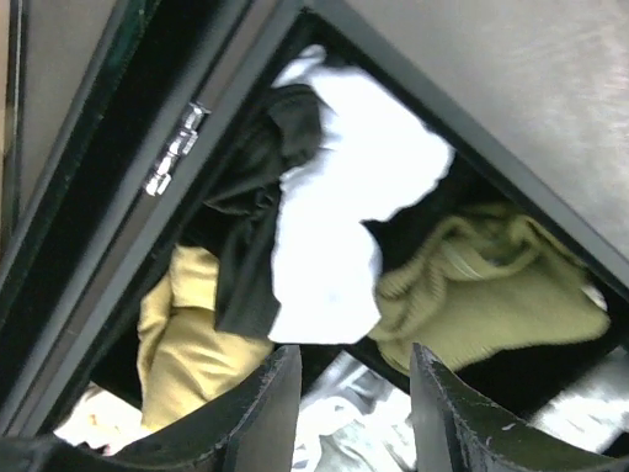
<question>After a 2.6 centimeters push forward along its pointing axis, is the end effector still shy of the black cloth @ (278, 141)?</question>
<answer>Yes.</answer>
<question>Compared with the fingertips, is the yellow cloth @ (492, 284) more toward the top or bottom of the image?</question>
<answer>Top.</answer>
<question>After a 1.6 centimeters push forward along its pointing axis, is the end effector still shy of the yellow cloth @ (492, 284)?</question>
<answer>Yes.</answer>
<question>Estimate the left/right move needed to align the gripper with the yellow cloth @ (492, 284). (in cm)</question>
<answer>4.8 to the right</answer>
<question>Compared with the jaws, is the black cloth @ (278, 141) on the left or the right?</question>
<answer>left</answer>
